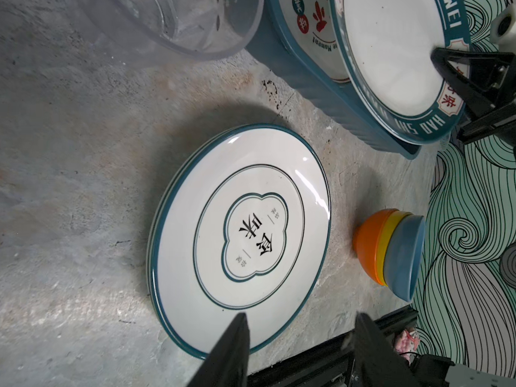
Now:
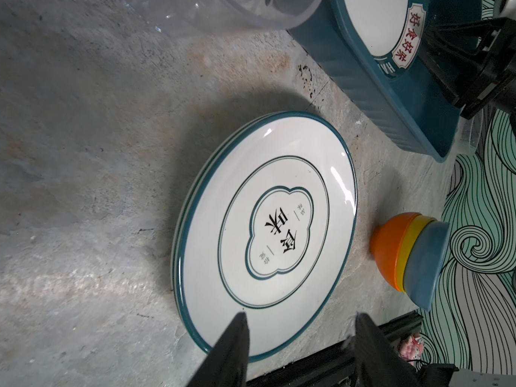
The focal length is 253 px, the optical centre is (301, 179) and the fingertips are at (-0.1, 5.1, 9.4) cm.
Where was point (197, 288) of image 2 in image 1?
[174, 292]
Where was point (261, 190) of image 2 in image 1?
[233, 198]
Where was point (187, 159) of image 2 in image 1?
[158, 175]
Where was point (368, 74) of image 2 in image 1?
[324, 85]
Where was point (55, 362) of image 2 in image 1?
[43, 368]
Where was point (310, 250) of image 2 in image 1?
[288, 251]
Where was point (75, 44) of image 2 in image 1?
[47, 82]
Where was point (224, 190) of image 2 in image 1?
[194, 200]
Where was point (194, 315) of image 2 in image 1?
[173, 318]
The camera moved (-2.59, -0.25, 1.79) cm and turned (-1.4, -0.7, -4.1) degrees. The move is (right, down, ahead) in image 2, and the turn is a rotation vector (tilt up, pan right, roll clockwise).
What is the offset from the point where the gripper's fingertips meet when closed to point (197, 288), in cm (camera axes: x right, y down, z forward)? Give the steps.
Same point in image 1: (174, 292)
Lens distortion: small
With the camera's turn undone = (174, 292) rotated by (1.4, 0.7, 4.1) degrees = (172, 275)
Disparity in x = 172 - 197 = -25 px
Pixels from centre = 172 - 301 = -129 px
Depth = (focal length * move right - pixels from centre * move ahead) / disparity = (253 * (-2.59) - (-129) * 1.79) / (-25) = (-655.27 - (-230.91)) / (-25) = -424.36 / (-25) = 17.0 cm
Right of the camera: about -7.0 cm
Down from the camera: about 6.8 cm
Offset = (right, down, depth) - fingertips = (-7.0, 6.8, 17.0) - (-0.1, 5.1, 9.4) = (-6.9, 1.7, 7.6) cm
Between the fingers? no
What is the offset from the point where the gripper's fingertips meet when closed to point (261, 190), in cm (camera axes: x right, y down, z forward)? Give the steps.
Same point in image 1: (233, 198)
Lens distortion: small
With the camera's turn undone = (233, 198) rotated by (1.4, 0.7, 4.1) degrees = (235, 187)
Disparity in x = 235 - 261 = -26 px
Pixels from centre = 235 - 301 = -66 px
Depth = (focal length * move right - pixels from centre * move ahead) / disparity = (253 * (-2.59) - (-66) * 1.79) / (-26) = (-655.27 - (-118.14)) / (-26) = -537.13 / (-26) = 20.7 cm
Right of the camera = (x - centre x) * depth / focal length = (261 - 301) * 20.7 / 253 = -3.3 cm
Down from the camera = (y - centre y) * depth / focal length = (190 - 179) * 20.7 / 253 = 0.9 cm
Offset = (right, down, depth) - fingertips = (-3.3, 0.9, 20.7) - (-0.1, 5.1, 9.4) = (-3.2, -4.2, 11.3) cm
Between the fingers? no
